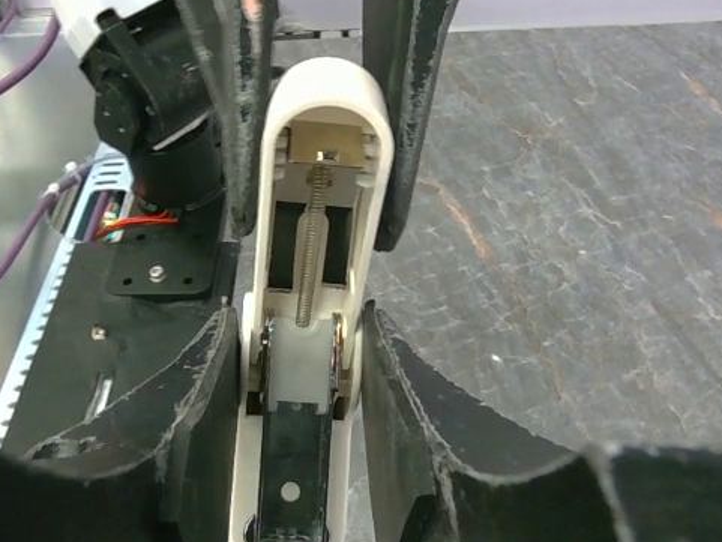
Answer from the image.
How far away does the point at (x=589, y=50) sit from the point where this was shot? 0.600 m.
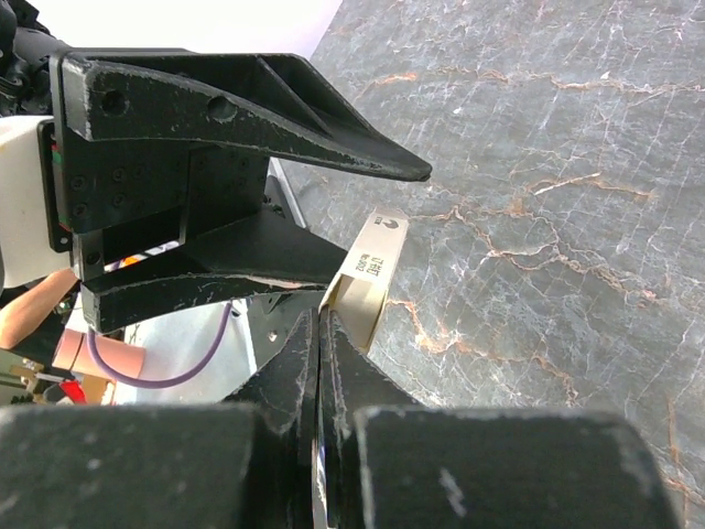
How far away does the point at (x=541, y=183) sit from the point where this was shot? 0.254 m.
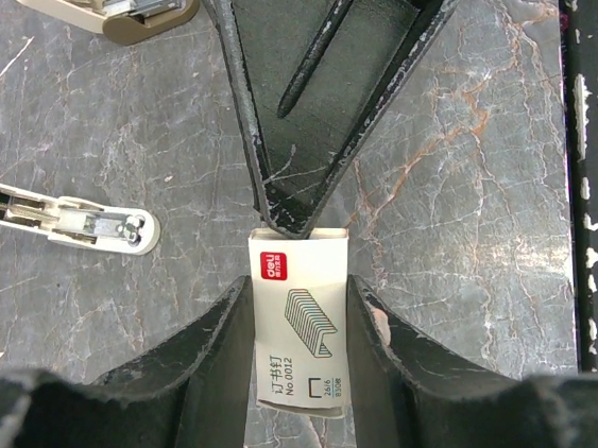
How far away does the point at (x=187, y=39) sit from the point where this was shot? 0.313 m.
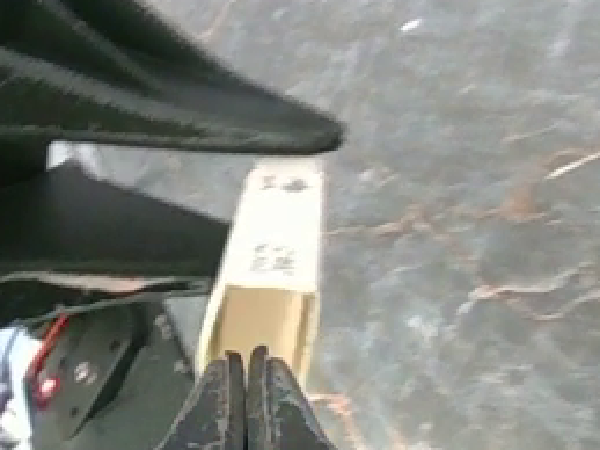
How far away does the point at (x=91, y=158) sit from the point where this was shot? 0.590 m.
